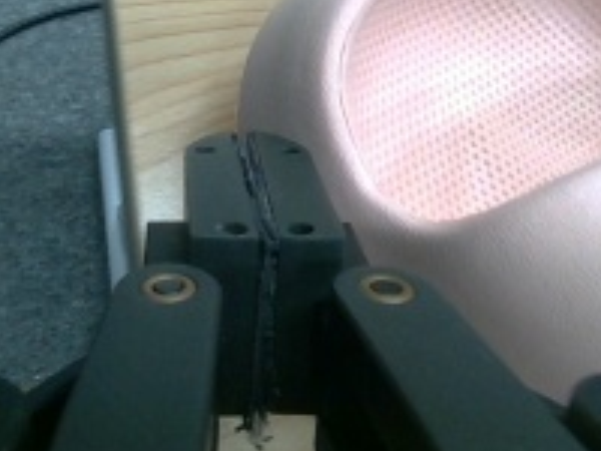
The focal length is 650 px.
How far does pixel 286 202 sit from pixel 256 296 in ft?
0.04

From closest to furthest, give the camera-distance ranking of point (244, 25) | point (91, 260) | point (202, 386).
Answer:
point (202, 386)
point (244, 25)
point (91, 260)

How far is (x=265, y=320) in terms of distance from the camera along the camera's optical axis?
83 millimetres

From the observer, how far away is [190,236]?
0.08m

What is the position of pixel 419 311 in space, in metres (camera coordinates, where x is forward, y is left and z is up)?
(0.075, -0.013, -0.009)

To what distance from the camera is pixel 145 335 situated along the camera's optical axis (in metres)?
0.07

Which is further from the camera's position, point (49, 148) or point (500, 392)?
point (49, 148)

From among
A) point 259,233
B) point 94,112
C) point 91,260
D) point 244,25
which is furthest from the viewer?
point 94,112

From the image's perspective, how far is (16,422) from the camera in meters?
0.06

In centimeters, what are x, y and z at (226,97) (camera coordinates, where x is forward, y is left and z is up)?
(13.3, 1.5, 2.6)

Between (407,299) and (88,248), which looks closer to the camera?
(407,299)

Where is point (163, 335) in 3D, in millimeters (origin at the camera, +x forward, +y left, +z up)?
(68, 14, -12)

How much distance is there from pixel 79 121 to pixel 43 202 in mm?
114

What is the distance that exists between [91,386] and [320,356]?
0.03 metres

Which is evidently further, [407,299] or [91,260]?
[91,260]

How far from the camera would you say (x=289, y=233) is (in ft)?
0.27

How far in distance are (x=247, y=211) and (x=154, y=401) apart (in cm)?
3.2

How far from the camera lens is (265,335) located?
8.3 cm

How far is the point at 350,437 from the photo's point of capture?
78 mm

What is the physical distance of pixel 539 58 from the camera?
12.9cm

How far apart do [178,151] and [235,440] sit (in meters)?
0.05

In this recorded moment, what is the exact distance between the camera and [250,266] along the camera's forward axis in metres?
0.08
